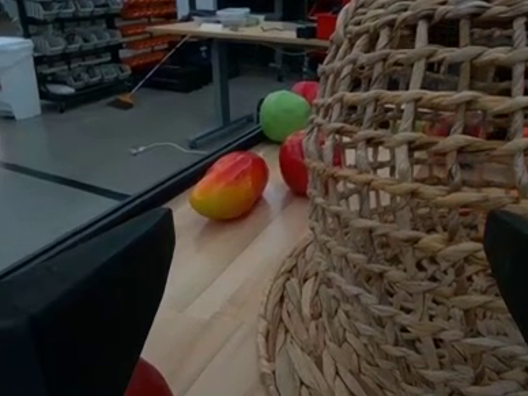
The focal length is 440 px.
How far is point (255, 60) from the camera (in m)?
4.410
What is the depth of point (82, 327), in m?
0.067
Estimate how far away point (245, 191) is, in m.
0.455
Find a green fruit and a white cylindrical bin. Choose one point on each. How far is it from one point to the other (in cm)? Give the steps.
Green fruit: pixel (285, 110), depth ≈ 63.0 cm
White cylindrical bin: pixel (3, 52), depth ≈ 288.0 cm
Offset across the image ≈ 202.8 cm
Depth offset = 288.0 − 63.0 = 225.0 cm
Total distance = √(offset across the image² + depth offset²) = √(202.8² + 225.0²) = 302.9 cm
